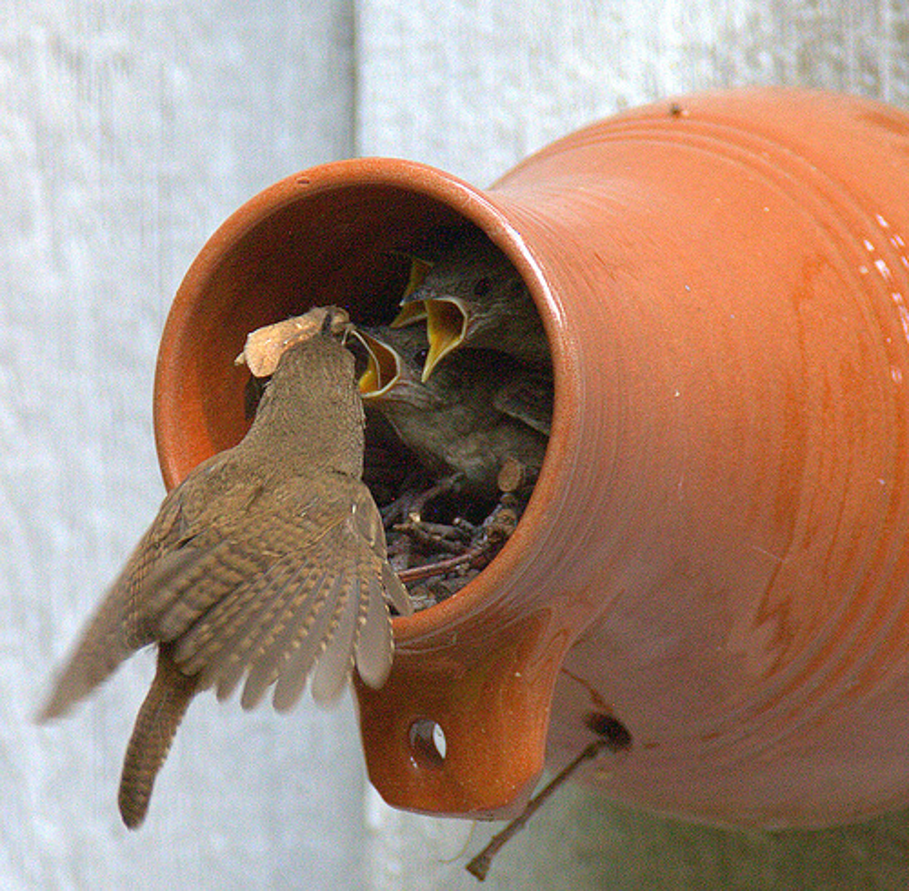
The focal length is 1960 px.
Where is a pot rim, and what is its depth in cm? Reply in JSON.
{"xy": [464, 208], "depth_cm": 34.0}
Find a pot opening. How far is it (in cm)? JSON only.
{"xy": [371, 286], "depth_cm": 42.3}
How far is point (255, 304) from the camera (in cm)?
38.7
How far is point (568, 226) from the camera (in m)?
0.36
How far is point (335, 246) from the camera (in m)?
0.40
